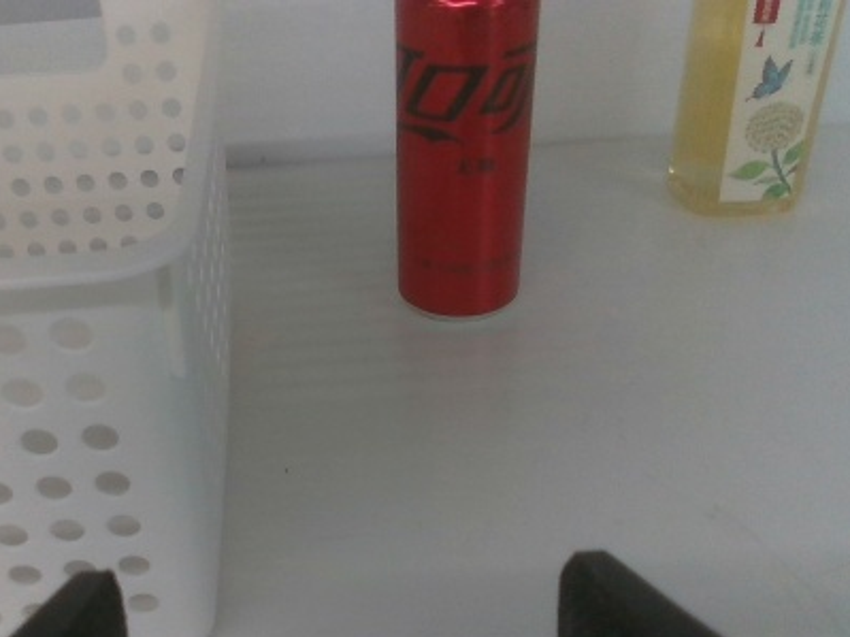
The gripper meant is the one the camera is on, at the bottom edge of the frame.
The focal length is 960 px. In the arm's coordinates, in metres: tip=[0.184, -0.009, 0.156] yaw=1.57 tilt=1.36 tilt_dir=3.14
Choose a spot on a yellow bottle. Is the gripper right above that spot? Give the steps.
Yellow bottle: pixel (761, 41)
Spot straight below the gripper: below the image
Offset right in the image: about 0.202 m
Offset up in the image: about 0.373 m
Image right, in the arm's axes = (cos(yaw), sin(yaw)) = (cos(1.57), sin(1.57)) = (0.001, 1.000)
Image up, in the arm's axes = (-sin(yaw), cos(yaw)) = (-1.000, 0.001)
Move = offset right * image right + offset up * image up = 0.202 * (0.001, 1.000) + 0.373 * (-1.000, 0.001) = (-0.373, 0.202) m
Target = tip + move = (0.184, -0.009) + (-0.373, 0.202) = (-0.189, 0.193) m
Length of the move = sqrt((-0.373)^2 + 0.202^2) = 0.424 m
Lined up (within 0.02 m)? 0.424 >= 0.02, so no
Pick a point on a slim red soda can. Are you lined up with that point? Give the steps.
Slim red soda can: pixel (463, 39)
Spot straight below the gripper: below the image
Offset right in the image: about 0.052 m
Offset up in the image: about 0.282 m
Image right, in the arm's axes = (cos(yaw), sin(yaw)) = (cos(1.57), sin(1.57)) = (0.001, 1.000)
Image up, in the arm's axes = (-sin(yaw), cos(yaw)) = (-1.000, 0.001)
Move = offset right * image right + offset up * image up = 0.052 * (0.001, 1.000) + 0.282 * (-1.000, 0.001) = (-0.282, 0.052) m
Target = tip + move = (0.184, -0.009) + (-0.282, 0.052) = (-0.098, 0.043) m
Length of the move = sqrt((-0.282)^2 + 0.052^2) = 0.287 m
Lined up (within 0.02 m)? 0.287 >= 0.02, so no
